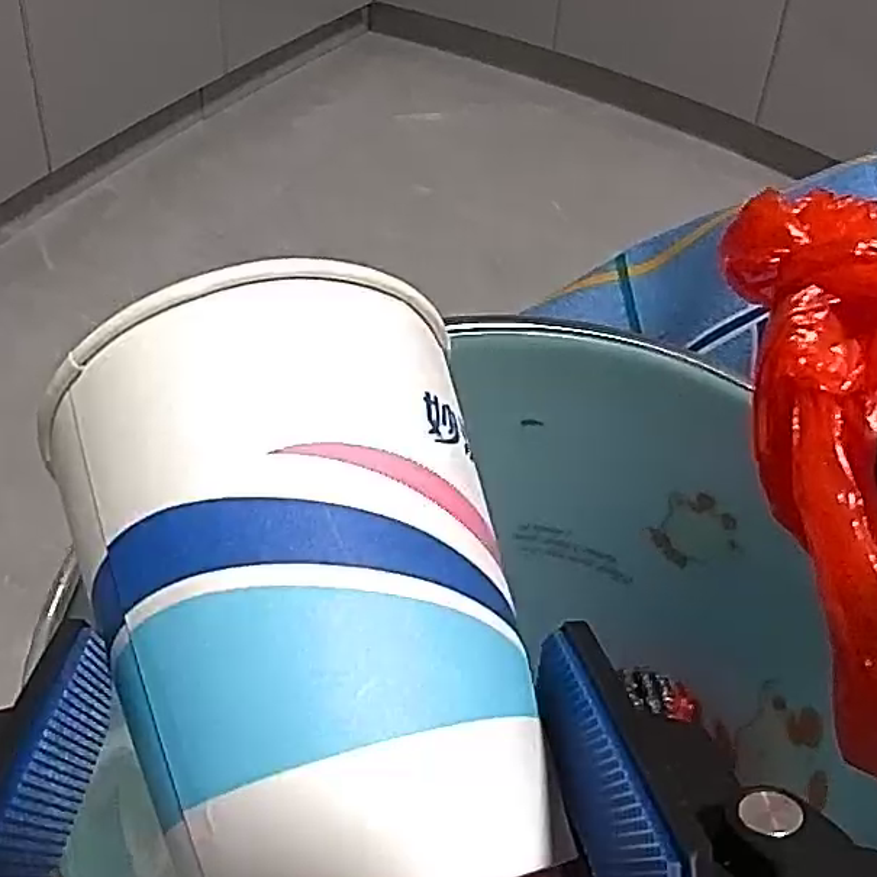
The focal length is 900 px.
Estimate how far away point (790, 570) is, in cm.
22.9
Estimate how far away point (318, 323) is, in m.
0.120
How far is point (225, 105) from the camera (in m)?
1.528
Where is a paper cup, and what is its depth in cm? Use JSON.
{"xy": [258, 461], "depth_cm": 11.0}
